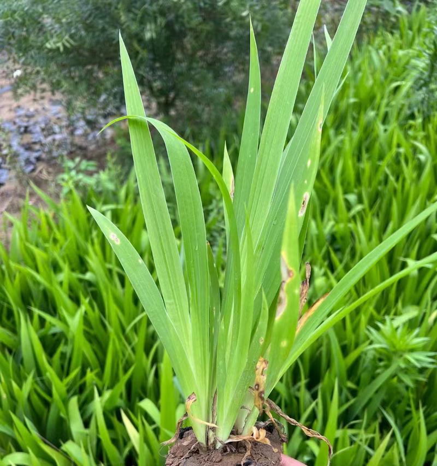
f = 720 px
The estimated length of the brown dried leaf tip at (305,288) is 1.7 inches.
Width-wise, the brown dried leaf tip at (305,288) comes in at 0.3 inches.
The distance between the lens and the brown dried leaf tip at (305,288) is 21.6 inches.
